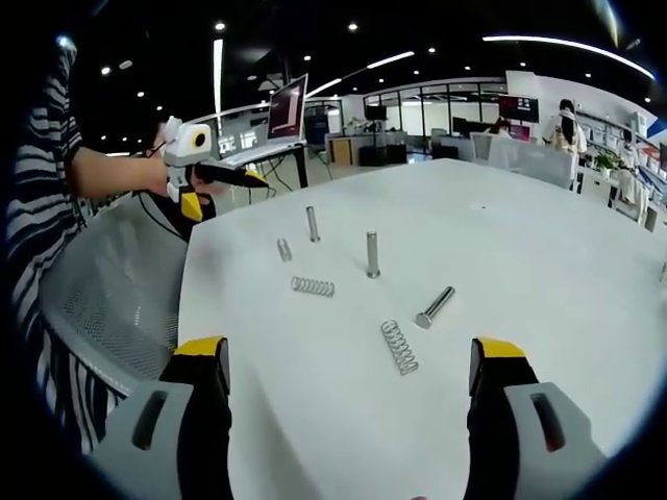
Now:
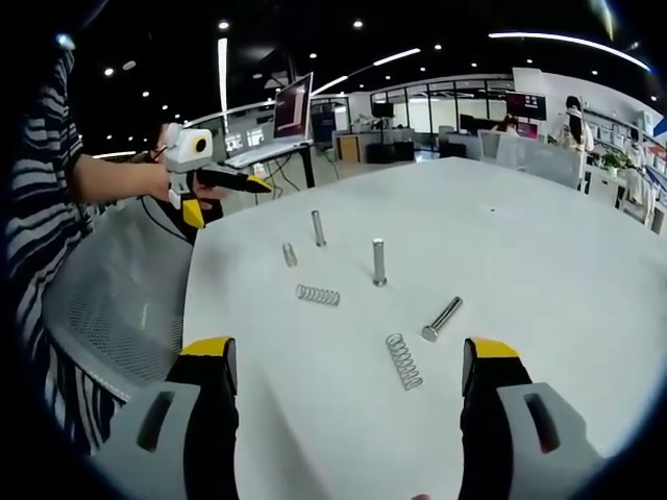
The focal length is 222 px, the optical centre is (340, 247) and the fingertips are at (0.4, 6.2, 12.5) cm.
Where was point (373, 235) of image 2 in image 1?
[367, 228]
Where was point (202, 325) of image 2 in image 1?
[198, 320]
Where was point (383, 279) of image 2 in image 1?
[376, 271]
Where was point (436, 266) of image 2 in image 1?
[428, 258]
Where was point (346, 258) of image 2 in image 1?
[340, 253]
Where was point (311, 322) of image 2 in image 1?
[305, 313]
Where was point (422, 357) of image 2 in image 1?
[417, 343]
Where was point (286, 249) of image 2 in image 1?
[280, 244]
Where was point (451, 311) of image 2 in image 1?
[444, 299]
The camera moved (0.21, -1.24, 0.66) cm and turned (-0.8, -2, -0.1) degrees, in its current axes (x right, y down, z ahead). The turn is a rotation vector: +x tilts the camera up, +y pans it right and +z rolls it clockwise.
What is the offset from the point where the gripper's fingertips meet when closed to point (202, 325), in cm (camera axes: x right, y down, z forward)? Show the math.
In image 1: (198, 320)
Lens distortion: too large to triangulate
Depth by eye ≈ 22.6 cm
Right of the camera ≈ -17.3 cm
Down from the camera ≈ 9.8 cm
Offset = (right, down, depth) − fingertips = (-17.3, 9.8, 22.6) − (0.4, 6.2, 12.5) = (-17.7, 3.6, 10.1) cm
If I closed now, would that point be between the fingertips? no
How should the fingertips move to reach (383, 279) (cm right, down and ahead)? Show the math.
In image 1: (376, 271)
Lens distortion: small
Corrected for the turn = (376, 271) rotated by (0.8, 2, 0.1) degrees = (384, 268)
Parallax in y = 268 − 279 = -11 px
Pixels from centre = 268 − 247 = 21 px
Depth = (focal length × move down − pixels from centre × move ahead) / parallax = (222 × (-1.24) − 21 × 0.66) / (-11) = (-275.28 − 13.86) / (-11) = -289.14 / (-11) = 26.3 cm
Right of the camera = (x − centre x) × depth / focal length = (383 − 340) × 26.3 / 222 = 5.1 cm
Down from the camera = (y − centre y) × depth / focal length = (279 − 247) × 26.3 / 222 = 3.8 cm
Offset = (right, down, depth) − fingertips = (5.1, 3.8, 26.3) − (0.4, 6.2, 12.5) = (4.7, -2.4, 13.8) cm
If I closed now, would that point be between the fingertips? no
